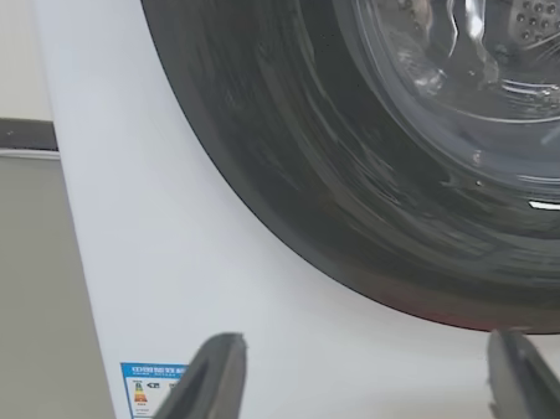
Question: If I'm looking through this camera, how far away is the surface at column 261, row 176? In cm, please. Tell me briefly.
Answer: Estimated at 35 cm.

Question: camera to the surface at column 345, row 154 distance pls
In cm, please. Tell me briefly.
Answer: Somewhere near 35 cm.

Question: What's the distance from my viewpoint to the surface at column 391, row 1? In cm, please. Tell me briefly.
Answer: 33 cm from the camera.

Question: Camera distance of the surface at column 378, row 129? In cm, please. Tell me briefly.
Answer: 35 cm.

Question: In this picture, how far from the camera is the surface at column 317, row 25? In cm, please. Answer in a sentence.
Answer: It's roughly 32 cm from the lens.

Question: Could you estimate how far the surface at column 312, row 291 is from the camera? In cm, please. Tell me briefly.
Answer: Depth: 44 cm.

Question: Give the 3D distance separating the surface at column 132, row 159 and the surface at column 317, row 25. In cm, please. Tell me briefly.
Answer: About 14 cm, straight-line.

Question: From the camera, how far is the surface at column 132, row 159? In cm, please. Answer in a sentence.
Answer: The depth is 38 cm.

